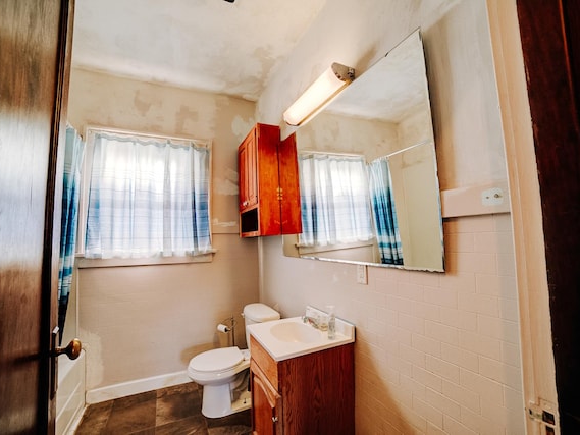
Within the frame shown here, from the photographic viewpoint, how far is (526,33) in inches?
18.7

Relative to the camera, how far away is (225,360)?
211cm

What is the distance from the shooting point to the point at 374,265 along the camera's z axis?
1.32m

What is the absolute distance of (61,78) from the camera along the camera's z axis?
2.51ft

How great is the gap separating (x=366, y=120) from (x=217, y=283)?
210 centimetres

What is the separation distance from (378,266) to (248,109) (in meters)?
2.38

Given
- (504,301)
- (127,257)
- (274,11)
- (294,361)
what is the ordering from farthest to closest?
(127,257) > (274,11) > (294,361) > (504,301)

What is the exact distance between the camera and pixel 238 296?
2.77 m

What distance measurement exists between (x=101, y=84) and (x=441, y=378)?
3.28 m

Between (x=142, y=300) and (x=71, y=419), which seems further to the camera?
(x=142, y=300)

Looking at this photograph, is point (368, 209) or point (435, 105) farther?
point (368, 209)

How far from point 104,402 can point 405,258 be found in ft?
8.85

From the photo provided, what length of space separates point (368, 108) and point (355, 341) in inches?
49.9

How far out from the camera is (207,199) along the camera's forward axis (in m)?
2.68

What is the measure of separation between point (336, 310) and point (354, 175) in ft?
2.67

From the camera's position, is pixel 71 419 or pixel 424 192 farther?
pixel 71 419

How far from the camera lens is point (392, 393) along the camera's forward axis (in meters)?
1.22

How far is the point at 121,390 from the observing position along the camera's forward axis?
2.31 metres

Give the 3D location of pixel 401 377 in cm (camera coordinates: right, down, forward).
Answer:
(50, 72, 118)

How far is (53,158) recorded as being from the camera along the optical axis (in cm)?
73

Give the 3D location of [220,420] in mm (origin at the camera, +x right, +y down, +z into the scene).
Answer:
(-515, 1513, 1980)

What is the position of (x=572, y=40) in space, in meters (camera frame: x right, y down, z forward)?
(0.44, -0.28, 0.41)

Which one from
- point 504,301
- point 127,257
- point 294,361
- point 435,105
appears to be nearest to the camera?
point 504,301
